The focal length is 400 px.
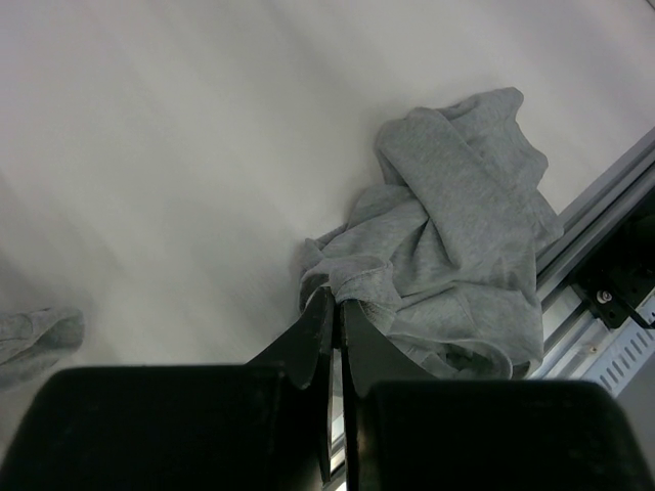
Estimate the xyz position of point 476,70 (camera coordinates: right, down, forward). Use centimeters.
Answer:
(15.1, -18.6, 41.8)

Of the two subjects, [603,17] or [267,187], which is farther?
[603,17]

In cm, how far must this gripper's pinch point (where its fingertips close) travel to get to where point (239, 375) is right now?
11.5

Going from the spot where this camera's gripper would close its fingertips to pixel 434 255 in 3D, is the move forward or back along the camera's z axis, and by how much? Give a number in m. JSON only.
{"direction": "forward", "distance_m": 0.175}

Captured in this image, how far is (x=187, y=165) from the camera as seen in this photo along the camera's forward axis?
0.33 m

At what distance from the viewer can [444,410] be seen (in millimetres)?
32

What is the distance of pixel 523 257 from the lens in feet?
1.24

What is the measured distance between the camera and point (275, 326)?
0.33 metres

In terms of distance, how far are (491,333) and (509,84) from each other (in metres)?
0.27

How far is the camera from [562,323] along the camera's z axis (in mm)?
388

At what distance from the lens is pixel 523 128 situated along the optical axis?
1.379 feet

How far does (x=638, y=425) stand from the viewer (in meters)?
0.39

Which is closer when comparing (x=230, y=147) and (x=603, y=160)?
(x=230, y=147)

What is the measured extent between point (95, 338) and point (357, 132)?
0.28 m

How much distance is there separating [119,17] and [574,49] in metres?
0.48

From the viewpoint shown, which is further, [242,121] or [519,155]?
[519,155]

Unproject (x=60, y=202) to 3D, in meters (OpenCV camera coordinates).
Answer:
(-0.212, -0.034, 0.308)

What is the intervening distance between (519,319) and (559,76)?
0.944 ft

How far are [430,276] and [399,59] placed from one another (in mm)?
226

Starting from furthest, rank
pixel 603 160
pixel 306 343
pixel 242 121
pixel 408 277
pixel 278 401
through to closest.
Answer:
pixel 603 160
pixel 242 121
pixel 408 277
pixel 306 343
pixel 278 401

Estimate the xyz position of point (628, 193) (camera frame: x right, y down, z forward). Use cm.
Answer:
(32.6, -5.8, 43.5)

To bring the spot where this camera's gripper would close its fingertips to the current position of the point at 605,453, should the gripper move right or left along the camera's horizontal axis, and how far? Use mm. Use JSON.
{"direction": "right", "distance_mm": 20}

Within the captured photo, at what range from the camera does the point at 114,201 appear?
316 mm

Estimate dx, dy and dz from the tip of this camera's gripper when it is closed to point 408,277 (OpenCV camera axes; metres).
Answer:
(0.061, 0.006, 0.175)

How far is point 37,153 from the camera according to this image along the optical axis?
310mm

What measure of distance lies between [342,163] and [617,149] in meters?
0.33

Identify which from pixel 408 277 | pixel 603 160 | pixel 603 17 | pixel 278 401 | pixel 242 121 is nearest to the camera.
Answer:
pixel 278 401
